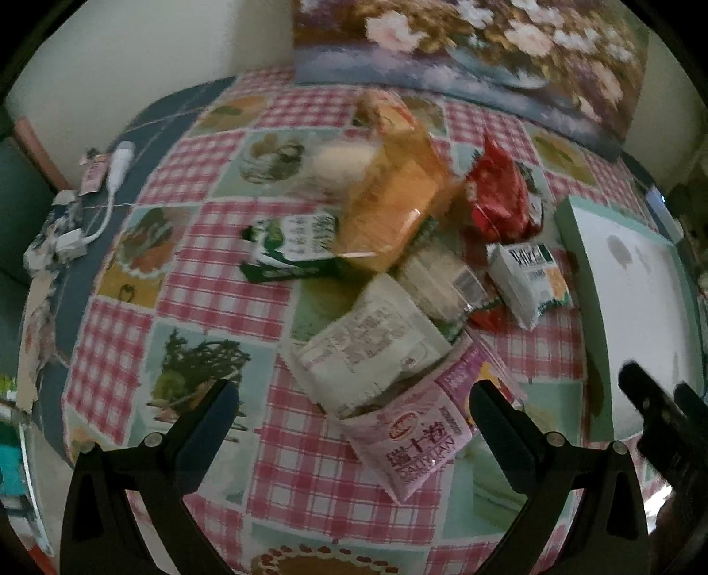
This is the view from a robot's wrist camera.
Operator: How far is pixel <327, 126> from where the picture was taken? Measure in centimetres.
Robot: Approximately 27.3 centimetres.
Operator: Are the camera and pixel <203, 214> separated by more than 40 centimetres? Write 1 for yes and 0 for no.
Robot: 0
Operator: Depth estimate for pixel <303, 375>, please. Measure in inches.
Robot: I'd say 6.3 inches.
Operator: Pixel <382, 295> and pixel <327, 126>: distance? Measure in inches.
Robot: They're about 9.3 inches apart.
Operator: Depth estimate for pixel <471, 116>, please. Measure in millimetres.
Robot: Roughly 284 millimetres from the viewpoint.
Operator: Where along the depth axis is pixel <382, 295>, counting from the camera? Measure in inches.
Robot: Its depth is about 6.7 inches.
